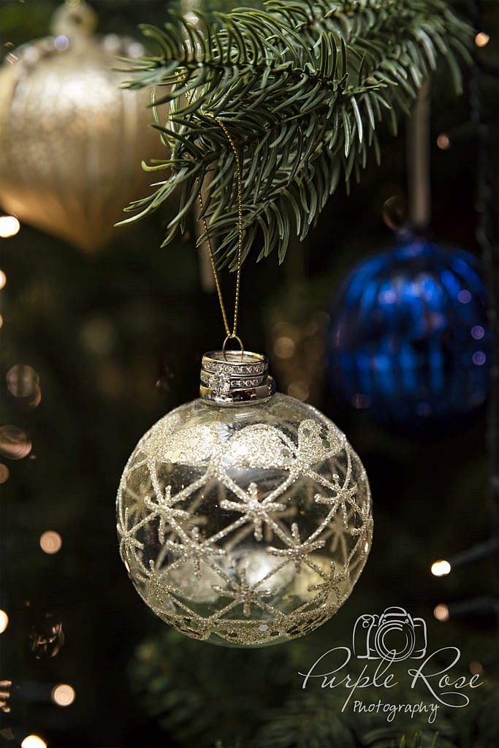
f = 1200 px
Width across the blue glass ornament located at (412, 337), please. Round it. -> Around 0.06 m across.
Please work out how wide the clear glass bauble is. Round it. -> That'd be about 0.07 m.
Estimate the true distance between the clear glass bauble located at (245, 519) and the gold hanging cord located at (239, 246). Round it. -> Looks like 0.08 m.
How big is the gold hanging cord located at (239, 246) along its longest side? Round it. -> Roughly 0.06 m at its longest.
